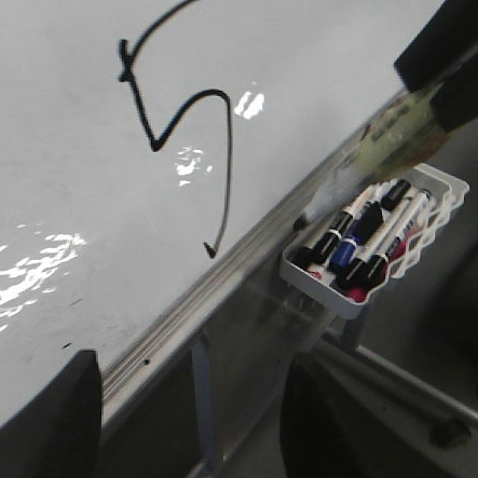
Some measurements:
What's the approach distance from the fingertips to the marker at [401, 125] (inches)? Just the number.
4.5
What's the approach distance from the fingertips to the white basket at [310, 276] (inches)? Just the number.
12.6
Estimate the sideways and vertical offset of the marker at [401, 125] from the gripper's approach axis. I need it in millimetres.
right by 83; up by 39
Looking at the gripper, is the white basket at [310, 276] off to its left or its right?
right
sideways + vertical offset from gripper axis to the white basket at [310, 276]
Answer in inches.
right by 4.1; down by 4.8
